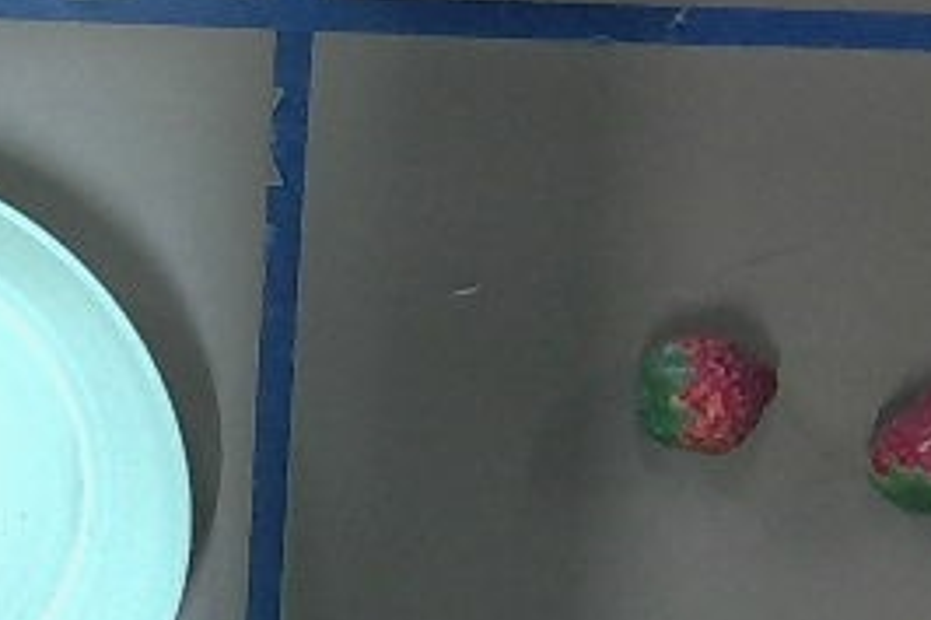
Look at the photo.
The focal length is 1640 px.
- Teleop here, how wide is the strawberry at column 705, row 390 so I can set the jaws?
A) 0.7 inches
B) 1.3 inches
- B
- Tell me how far into the scene the strawberry at column 705, row 390 sits, measured from the camera.
A) 35.4 inches
B) 16.7 inches
- B
